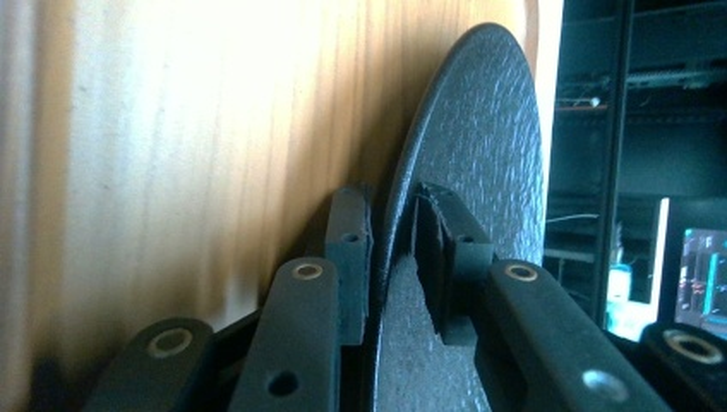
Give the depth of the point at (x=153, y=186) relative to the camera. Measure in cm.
I'd estimate 6.2 cm.
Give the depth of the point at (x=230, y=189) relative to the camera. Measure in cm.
I'd estimate 7.5 cm.
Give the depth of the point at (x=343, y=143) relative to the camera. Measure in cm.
I'd estimate 10.3 cm.
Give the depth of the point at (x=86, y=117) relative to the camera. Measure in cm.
I'd estimate 5.4 cm.
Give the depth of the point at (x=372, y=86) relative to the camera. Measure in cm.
I'd estimate 11.1 cm.
